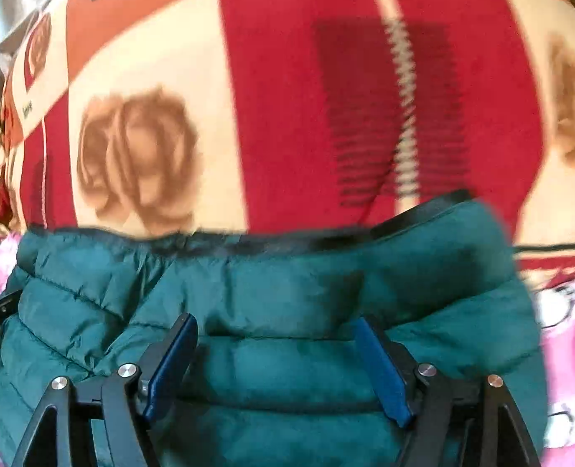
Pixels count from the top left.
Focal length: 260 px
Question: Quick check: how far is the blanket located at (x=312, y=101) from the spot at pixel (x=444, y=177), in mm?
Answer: 106mm.

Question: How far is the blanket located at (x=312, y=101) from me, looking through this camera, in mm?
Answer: 163mm.

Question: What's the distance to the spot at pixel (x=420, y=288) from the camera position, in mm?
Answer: 125mm.

